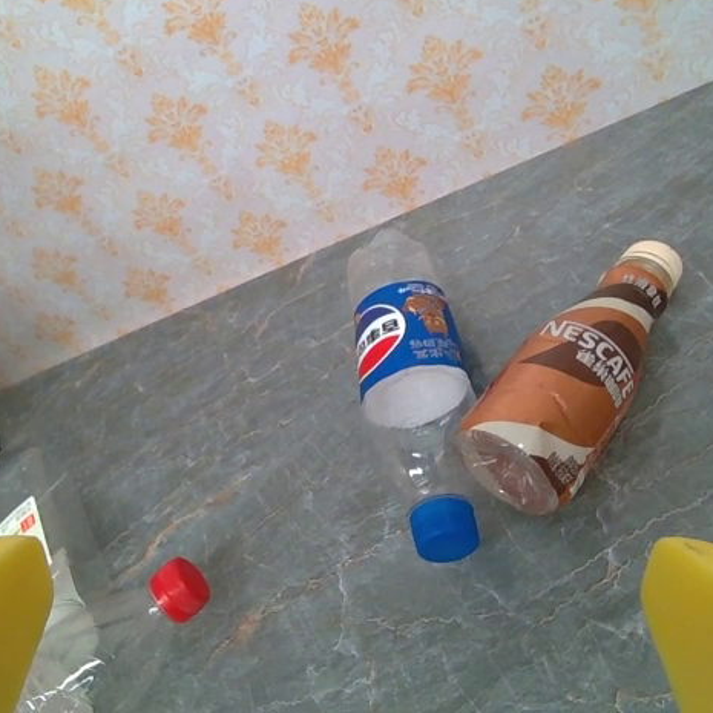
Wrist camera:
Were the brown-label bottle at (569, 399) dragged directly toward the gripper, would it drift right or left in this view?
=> left
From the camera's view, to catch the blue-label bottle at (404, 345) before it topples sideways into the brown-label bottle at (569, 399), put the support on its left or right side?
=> right
